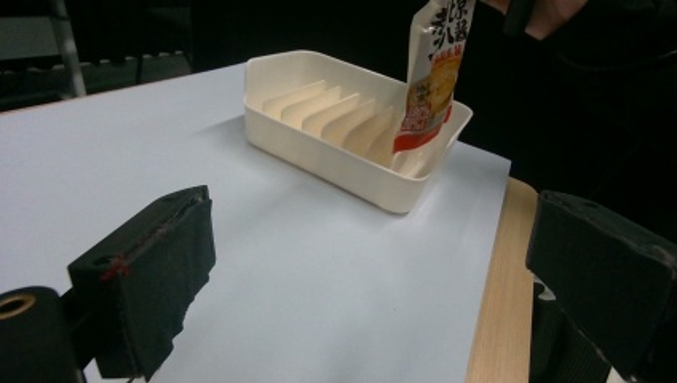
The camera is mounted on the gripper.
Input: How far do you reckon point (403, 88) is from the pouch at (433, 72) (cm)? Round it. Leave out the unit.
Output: 16
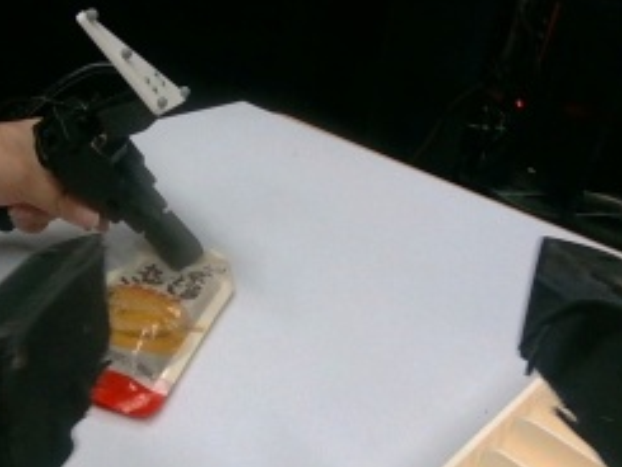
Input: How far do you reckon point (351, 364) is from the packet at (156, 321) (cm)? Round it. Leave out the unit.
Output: 12
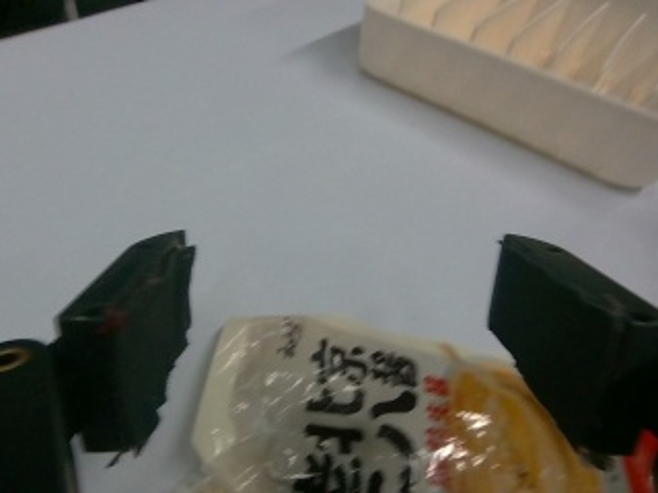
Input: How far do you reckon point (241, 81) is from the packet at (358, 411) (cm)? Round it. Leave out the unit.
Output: 25
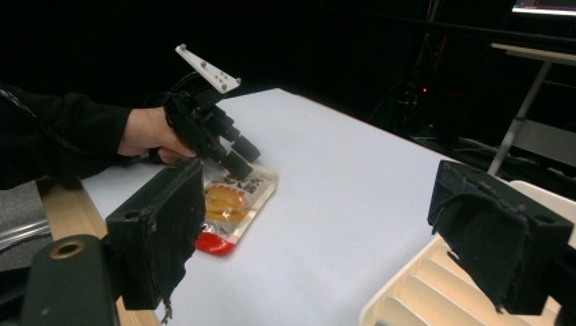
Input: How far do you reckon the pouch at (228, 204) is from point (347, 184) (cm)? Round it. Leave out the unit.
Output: 18
